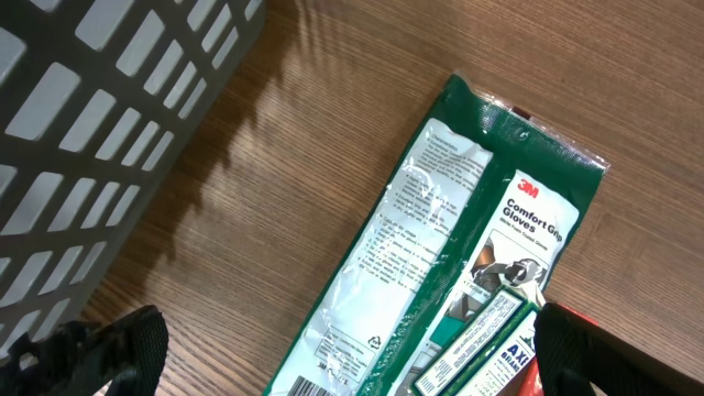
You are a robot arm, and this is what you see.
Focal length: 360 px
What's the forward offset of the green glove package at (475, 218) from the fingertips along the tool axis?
About 5.5 in.
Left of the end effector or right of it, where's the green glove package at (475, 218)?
Confirmed: right.
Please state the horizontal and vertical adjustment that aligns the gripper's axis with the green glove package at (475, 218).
Move 3.2 in right and 1.8 in down.
